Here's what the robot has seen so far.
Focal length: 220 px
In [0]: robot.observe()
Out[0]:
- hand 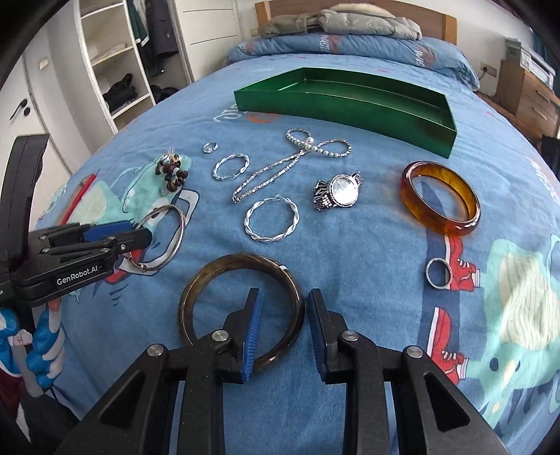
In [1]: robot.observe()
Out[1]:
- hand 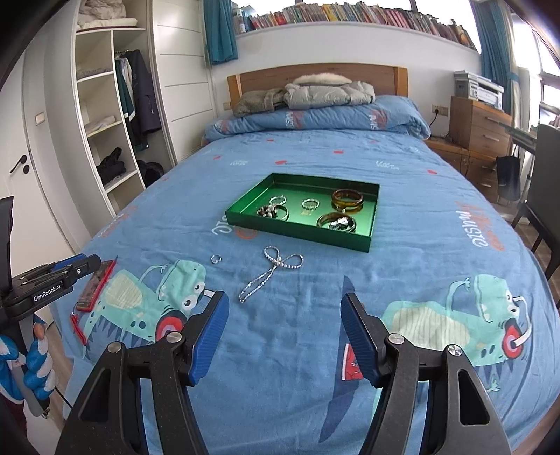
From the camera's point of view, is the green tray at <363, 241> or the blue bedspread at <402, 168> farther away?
blue bedspread
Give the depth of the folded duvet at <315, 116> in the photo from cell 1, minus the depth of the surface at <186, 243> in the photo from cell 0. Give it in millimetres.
1056
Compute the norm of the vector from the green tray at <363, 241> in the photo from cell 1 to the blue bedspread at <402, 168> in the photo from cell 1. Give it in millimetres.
503
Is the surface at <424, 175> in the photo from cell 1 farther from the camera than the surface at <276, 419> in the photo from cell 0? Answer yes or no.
yes
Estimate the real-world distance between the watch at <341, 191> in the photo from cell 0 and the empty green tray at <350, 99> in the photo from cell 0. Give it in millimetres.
129
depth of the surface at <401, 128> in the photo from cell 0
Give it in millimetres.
183
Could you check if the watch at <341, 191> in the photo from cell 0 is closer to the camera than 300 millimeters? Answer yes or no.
yes
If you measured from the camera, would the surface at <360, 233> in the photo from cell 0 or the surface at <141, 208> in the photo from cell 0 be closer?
surface at <360, 233> in the photo from cell 0
